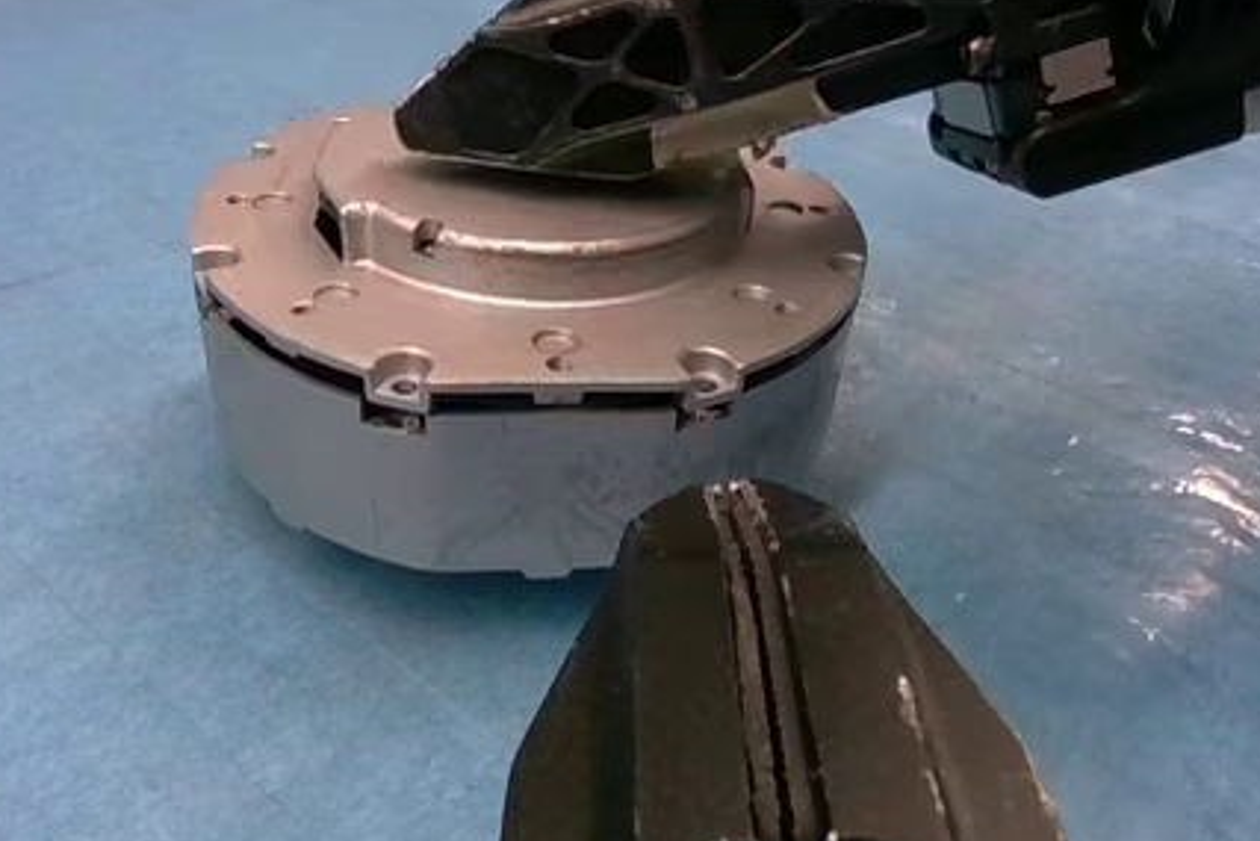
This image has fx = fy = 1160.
### How much is the width of the motor housing? Use mm. Tell me briefly.
Close to 50 mm.

### How far from the motor housing is the lid? Use mm. Tell me briefly.
Best guess: 22 mm.

